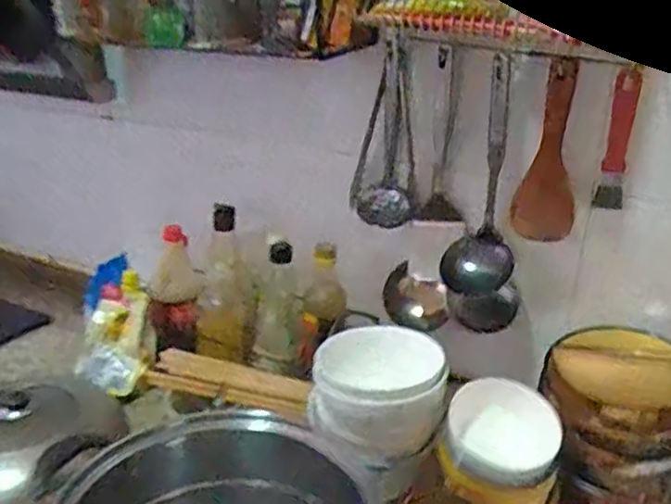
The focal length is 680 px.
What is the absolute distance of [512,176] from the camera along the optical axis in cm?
86.1

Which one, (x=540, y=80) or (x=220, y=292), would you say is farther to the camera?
(x=220, y=292)

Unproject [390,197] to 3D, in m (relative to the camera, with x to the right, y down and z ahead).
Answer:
(0.075, -0.074, 0.929)

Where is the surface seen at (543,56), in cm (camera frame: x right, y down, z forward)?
(23.8, -22.3, 78.2)

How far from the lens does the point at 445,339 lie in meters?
0.910

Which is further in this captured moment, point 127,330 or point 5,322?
point 5,322

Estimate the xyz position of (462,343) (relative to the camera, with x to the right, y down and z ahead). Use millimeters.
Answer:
(169, 122, 913)

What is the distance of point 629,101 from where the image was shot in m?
0.785

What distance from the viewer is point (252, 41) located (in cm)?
96.1

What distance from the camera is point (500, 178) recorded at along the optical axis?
0.875 meters

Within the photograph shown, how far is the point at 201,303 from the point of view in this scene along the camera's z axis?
1.050 meters

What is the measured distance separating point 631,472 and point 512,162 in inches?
15.16

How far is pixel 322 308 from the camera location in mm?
1002

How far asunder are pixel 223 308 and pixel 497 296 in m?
0.418

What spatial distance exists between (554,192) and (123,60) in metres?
0.667

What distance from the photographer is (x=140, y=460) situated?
67.9 centimetres

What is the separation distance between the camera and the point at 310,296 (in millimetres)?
1000

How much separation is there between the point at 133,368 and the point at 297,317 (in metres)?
0.264

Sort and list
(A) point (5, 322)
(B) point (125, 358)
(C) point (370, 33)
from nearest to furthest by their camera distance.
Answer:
1. (C) point (370, 33)
2. (B) point (125, 358)
3. (A) point (5, 322)

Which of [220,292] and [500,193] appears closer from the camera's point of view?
[500,193]

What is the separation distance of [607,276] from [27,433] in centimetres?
81.9

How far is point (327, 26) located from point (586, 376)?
0.515 m

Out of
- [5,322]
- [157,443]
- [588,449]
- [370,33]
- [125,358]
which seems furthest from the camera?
[5,322]
